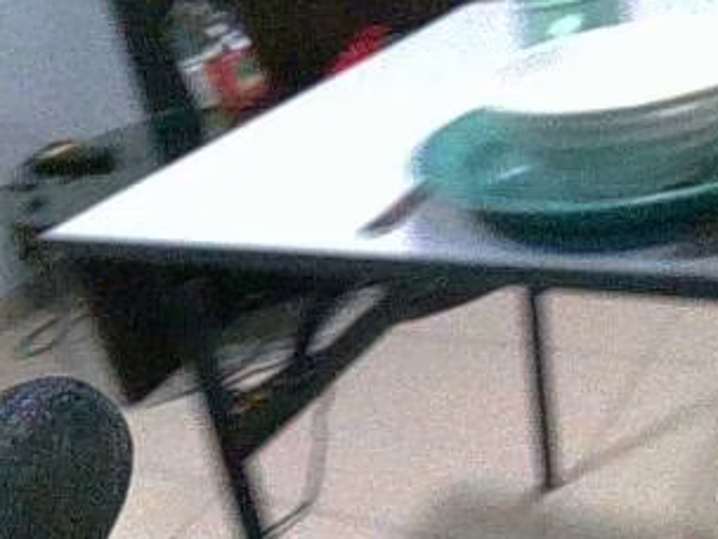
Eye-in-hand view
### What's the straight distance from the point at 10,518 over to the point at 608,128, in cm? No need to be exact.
About 40 cm

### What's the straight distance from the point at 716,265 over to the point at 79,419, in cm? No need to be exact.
About 38 cm

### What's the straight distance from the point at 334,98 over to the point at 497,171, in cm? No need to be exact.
About 37 cm

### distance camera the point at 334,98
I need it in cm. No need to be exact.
About 87 cm

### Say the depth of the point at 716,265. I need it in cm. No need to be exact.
About 42 cm

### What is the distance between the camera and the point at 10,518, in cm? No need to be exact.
About 7 cm

